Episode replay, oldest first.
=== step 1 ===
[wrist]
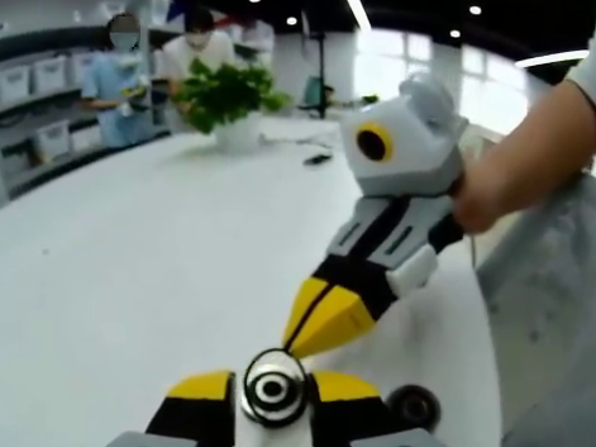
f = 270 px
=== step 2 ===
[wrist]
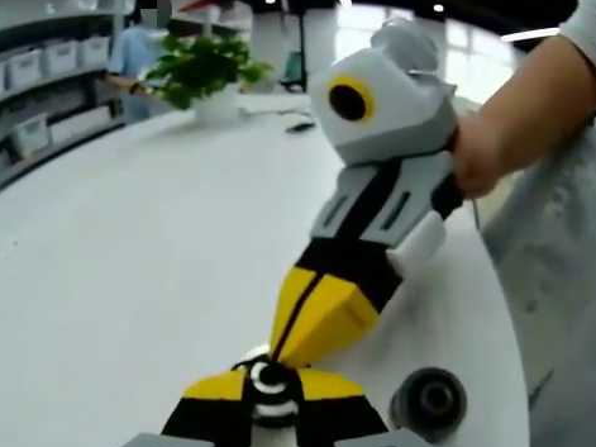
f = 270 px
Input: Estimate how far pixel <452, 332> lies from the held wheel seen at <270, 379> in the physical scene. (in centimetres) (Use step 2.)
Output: 13.2 cm
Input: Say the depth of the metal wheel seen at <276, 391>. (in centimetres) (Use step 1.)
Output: 14.1 cm
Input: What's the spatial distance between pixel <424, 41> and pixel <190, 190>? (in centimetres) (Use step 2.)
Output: 32.0 cm
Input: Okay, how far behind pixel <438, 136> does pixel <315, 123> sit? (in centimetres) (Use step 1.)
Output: 137.1 cm
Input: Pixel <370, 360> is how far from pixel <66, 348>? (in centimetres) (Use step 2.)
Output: 21.0 cm
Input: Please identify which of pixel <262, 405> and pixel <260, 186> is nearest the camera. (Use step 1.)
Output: pixel <262, 405>
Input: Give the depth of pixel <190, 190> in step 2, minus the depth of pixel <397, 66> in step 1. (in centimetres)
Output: -366.4 cm
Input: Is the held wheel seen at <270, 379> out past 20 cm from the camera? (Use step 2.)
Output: no
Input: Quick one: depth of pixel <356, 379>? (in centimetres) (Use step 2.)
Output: 13.2 cm
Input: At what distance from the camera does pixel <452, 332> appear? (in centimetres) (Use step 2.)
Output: 15.8 cm
